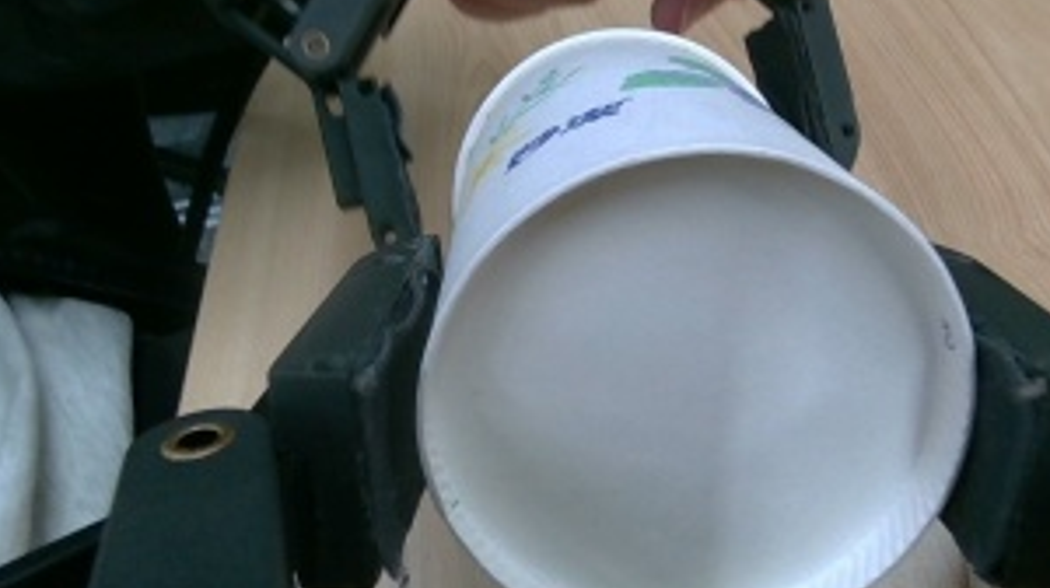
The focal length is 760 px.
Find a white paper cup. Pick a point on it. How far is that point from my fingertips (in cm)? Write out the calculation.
Where the fingertips would meet: at (657, 296), depth ≈ 11.2 cm
White paper cup: at (698, 390), depth ≈ 7.8 cm
Forward = object depth - fingertip depth = 7.8 - 11.2 = -3.4 cm
Right of the fingertips ≈ 0.2 cm
Down from the fingertips ≈ 0.8 cm
Distance = √(forward² + right² + down²) = √((-3.4)² + 0.2² + 0.8²) = 3.5 cm
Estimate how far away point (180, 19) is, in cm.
28.0
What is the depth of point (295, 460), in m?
0.07
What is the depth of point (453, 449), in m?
0.08
